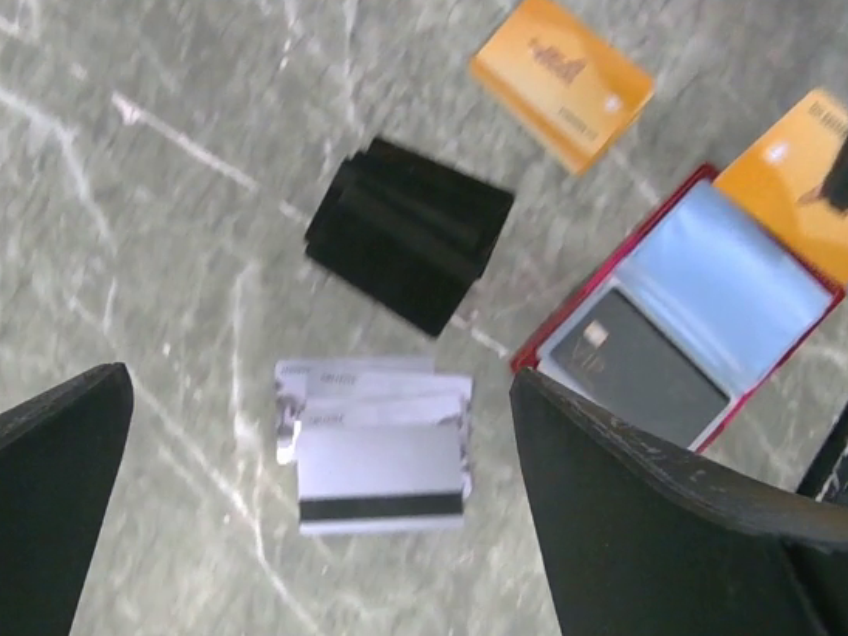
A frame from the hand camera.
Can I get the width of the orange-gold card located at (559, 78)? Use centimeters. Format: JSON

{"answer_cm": 8.8}

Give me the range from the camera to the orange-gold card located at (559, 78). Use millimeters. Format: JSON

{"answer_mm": 368}

